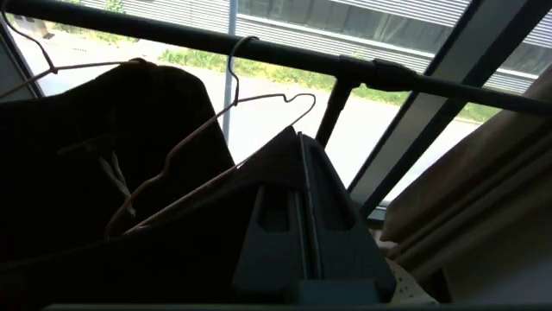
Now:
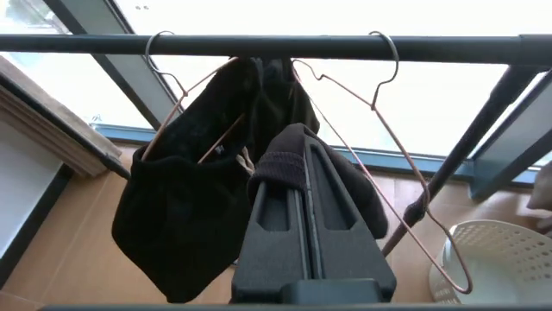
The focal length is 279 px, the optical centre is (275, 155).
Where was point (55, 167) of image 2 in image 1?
out of view
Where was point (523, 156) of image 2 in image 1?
[374, 195]
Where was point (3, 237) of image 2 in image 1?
out of view
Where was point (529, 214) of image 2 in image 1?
[380, 247]
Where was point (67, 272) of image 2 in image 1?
out of view
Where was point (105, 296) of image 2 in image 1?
out of view
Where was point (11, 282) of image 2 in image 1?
out of view
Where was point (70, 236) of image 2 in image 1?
out of view
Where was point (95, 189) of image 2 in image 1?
out of view
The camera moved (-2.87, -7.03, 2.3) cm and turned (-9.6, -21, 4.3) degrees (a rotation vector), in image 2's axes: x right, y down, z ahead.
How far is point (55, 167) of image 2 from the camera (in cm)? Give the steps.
Match in image 1: out of view, so can't triangulate
Depth ~ 180.1 cm
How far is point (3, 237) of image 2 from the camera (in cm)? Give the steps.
Match in image 1: out of view, so can't triangulate
Depth ~ 155.9 cm
